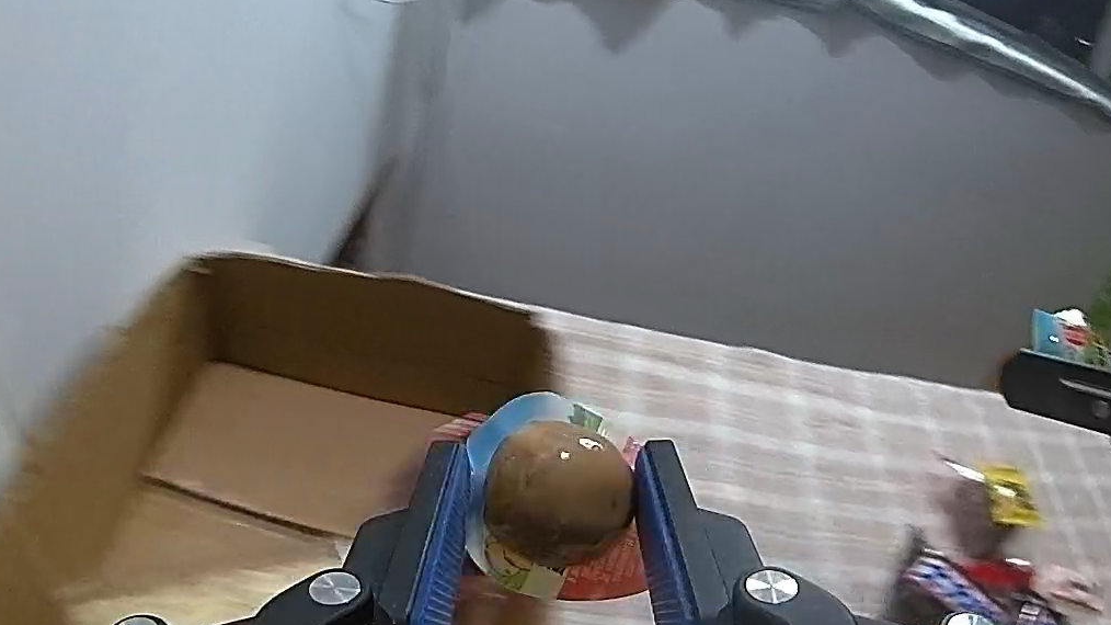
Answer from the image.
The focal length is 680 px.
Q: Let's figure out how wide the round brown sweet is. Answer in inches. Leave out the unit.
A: 1.0
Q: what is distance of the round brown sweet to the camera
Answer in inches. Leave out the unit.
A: 4.4
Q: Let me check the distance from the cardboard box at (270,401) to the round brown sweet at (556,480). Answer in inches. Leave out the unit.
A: 8.3
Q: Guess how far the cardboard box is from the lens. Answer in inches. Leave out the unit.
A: 11.0
